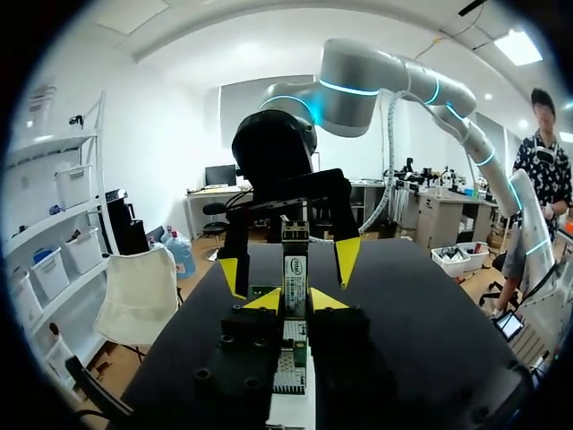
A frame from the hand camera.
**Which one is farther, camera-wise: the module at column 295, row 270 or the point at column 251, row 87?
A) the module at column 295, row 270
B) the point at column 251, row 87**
B

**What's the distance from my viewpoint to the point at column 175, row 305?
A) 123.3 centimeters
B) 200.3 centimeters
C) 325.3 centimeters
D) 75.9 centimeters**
D

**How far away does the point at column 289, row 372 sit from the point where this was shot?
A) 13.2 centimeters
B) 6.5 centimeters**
A

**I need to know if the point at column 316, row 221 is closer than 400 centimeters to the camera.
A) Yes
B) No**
A

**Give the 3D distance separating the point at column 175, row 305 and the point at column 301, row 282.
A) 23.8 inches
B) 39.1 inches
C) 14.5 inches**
B

